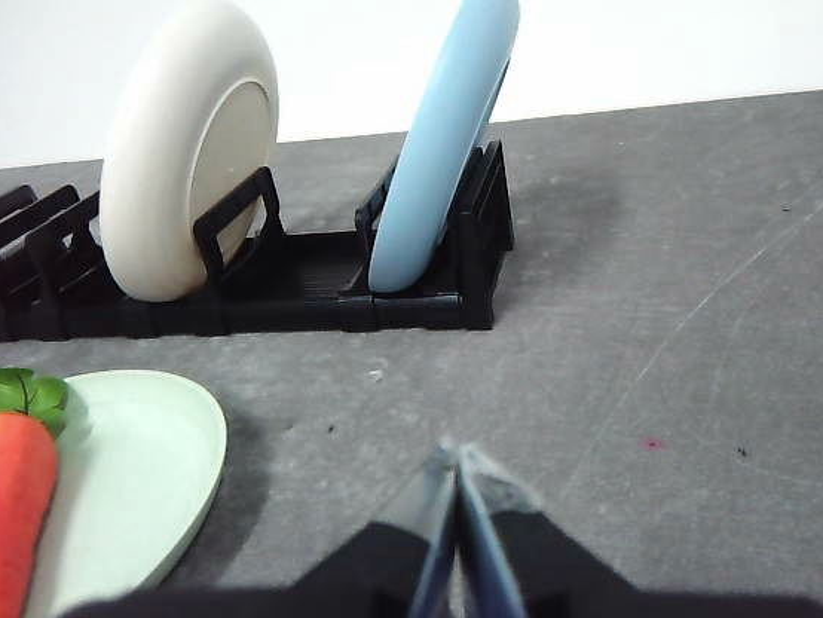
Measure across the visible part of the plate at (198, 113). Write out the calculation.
True size ≈ 17.9 cm
Edge pixels: (131, 294), (239, 11)
Size in pixels = √((239 − 131)² + (294 − 11)²) = 303 px
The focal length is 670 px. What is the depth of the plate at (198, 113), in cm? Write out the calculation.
Depth = focal length × true size ÷ size in pixels = 670 × 17.9 ÷ 303 = 39.6 cm
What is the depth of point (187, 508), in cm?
30.3
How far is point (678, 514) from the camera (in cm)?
26.4
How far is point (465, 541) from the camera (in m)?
0.11
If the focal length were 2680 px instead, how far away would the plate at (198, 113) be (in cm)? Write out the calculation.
Depth = focal length × true size ÷ size in pixels = 2680 × 17.9 ÷ 303 = 158.3 cm
